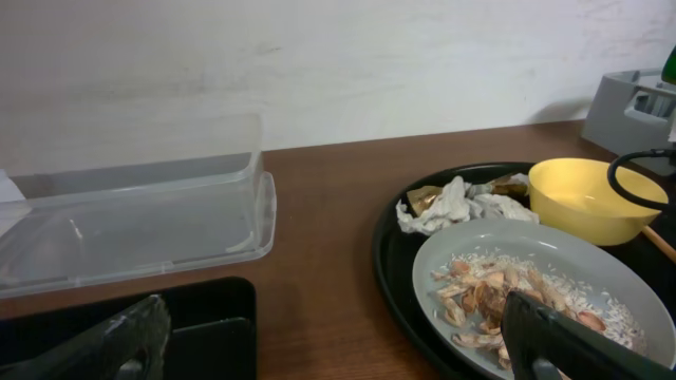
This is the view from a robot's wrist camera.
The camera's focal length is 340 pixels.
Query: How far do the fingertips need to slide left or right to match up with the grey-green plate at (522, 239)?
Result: Looks like 0.187 m right.
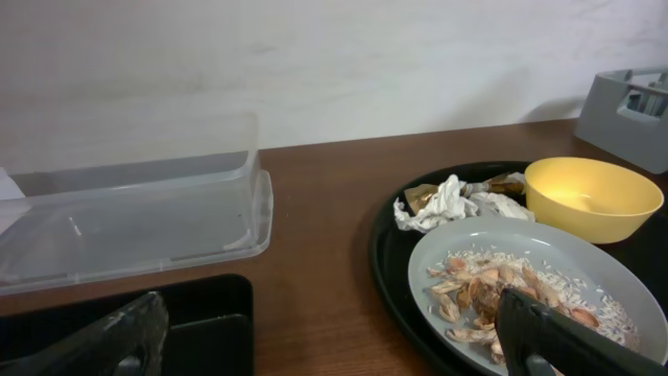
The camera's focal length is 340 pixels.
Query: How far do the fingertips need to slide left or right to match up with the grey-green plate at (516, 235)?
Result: Looks like 0.187 m right.
